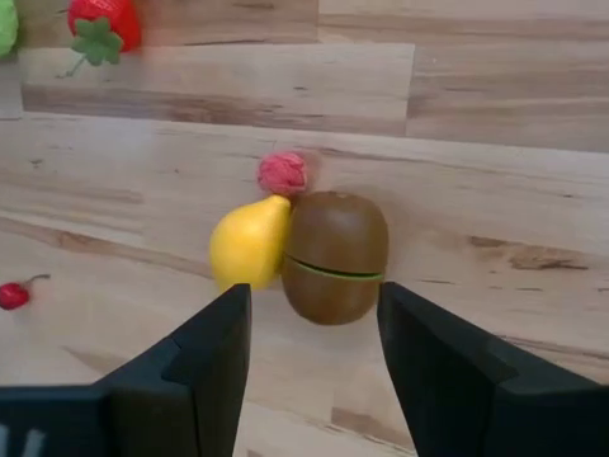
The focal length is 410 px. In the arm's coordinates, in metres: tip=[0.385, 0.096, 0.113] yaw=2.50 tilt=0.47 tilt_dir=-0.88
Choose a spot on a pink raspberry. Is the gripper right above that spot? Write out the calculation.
Pink raspberry: at (284, 172)
Going straight down, the gripper lands at: (403, 214)
Gap right in the picture ≈ -0.057 m
Gap up in the picture ≈ 0.021 m
Picture right, in the arm's axes = (cos(yaw), sin(yaw)) = (cos(2.50), sin(2.50)) = (-0.801, 0.598)
Picture up, in the arm's axes = (-sin(yaw), cos(yaw)) = (-0.598, -0.801)
Move = gap right × picture right + gap up × picture up = -0.057 × (-0.801, 0.598) + 0.021 × (-0.598, -0.801) = (0.033, -0.051) m
New position = tip + move = (0.385, 0.096) + (0.033, -0.051) = (0.418, 0.045) m
Distance to move = √(0.033² + (-0.051)²) = 0.061 m
Lined up (within 0.02 m)? 0.061 ≥ 0.02, so no
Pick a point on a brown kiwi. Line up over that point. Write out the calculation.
Brown kiwi: at (335, 258)
Going straight down, the gripper lands at: (403, 214)
Gap right in the picture ≈ -0.020 m
Gap up in the picture ≈ -0.013 m
Picture right, in the arm's axes = (cos(yaw), sin(yaw)) = (cos(2.50), sin(2.50)) = (-0.801, 0.598)
Picture up, in the arm's axes = (-sin(yaw), cos(yaw)) = (-0.598, -0.801)
Move = gap right × picture right + gap up × picture up = -0.020 × (-0.801, 0.598) + (-0.013) × (-0.598, -0.801) = (0.024, -0.002) m
New position = tip + move = (0.385, 0.096) + (0.024, -0.002) = (0.409, 0.094) m
Distance to move = √(0.024² + (-0.002)²) = 0.024 m
Lined up before the move (within 0.02 m)? 0.024 ≥ 0.02, so no
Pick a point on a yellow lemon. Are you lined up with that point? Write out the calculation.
Yellow lemon: at (250, 245)
Going straight down, the gripper lands at: (403, 214)
Gap right in the picture ≈ -0.069 m
Gap up in the picture ≈ -0.015 m
Picture right, in the arm's axes = (cos(yaw), sin(yaw)) = (cos(2.50), sin(2.50)) = (-0.801, 0.598)
Picture up, in the arm's axes = (-sin(yaw), cos(yaw)) = (-0.598, -0.801)
Move = gap right × picture right + gap up × picture up = -0.069 × (-0.801, 0.598) + (-0.015) × (-0.598, -0.801) = (0.064, -0.029) m
New position = tip + move = (0.385, 0.096) + (0.064, -0.029) = (0.449, 0.067) m
Distance to move = √(0.064² + (-0.029)²) = 0.070 m
Lined up (within 0.02 m)? 0.070 ≥ 0.02, so no
